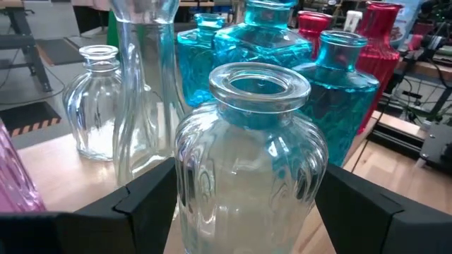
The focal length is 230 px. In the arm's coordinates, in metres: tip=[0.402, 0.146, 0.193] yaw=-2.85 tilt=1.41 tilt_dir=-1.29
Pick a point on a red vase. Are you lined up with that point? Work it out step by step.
Red vase: at (378, 56)
Where the gripper would land if lowered straight down: (248, 168)
Error right in the image ≈ 0.124 m
Error up in the image ≈ 0.127 m
Image right, in the arm's axes = (cos(yaw), sin(yaw)) = (cos(-2.85), sin(-2.85)) = (-0.958, -0.287)
Image up, in the arm's axes = (-sin(yaw), cos(yaw)) = (0.287, -0.958)
Move = error right × image right + error up × image up = 0.124 × (-0.958, -0.287) + 0.127 × (0.287, -0.958) = (-0.082, -0.157) m
Goal = tip + move = (0.402, 0.146) + (-0.082, -0.157) = (0.320, -0.011) m
Distance to move = √((-0.082)² + (-0.157)²) = 0.177 m
Lined up (within 0.02 m)? 0.177 ≥ 0.02, so no
